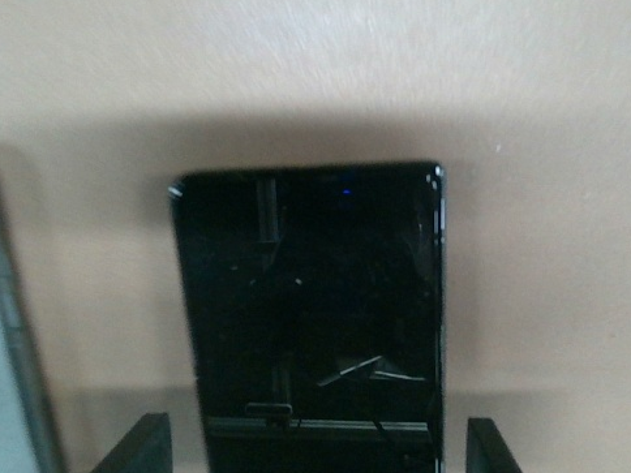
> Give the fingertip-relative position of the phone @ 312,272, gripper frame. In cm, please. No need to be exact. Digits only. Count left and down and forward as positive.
[0, -6, -3]
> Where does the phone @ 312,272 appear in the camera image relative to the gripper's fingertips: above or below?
above
